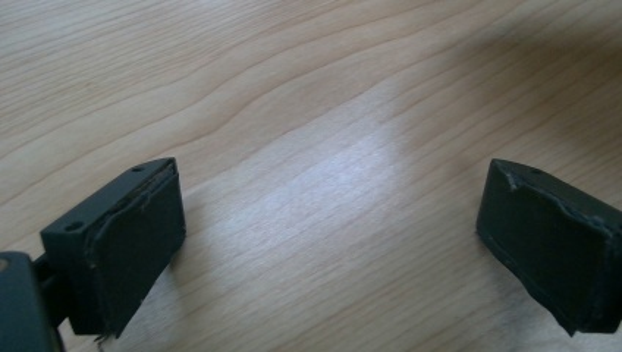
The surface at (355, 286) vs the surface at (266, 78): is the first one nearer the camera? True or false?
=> true
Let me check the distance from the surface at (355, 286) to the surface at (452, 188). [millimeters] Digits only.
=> 48
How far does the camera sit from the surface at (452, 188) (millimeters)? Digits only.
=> 110
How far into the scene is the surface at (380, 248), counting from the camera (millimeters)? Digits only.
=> 102
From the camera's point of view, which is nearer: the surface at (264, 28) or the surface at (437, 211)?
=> surface at (437, 211)
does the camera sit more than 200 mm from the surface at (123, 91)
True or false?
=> false
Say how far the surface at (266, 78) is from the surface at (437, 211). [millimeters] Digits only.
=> 81
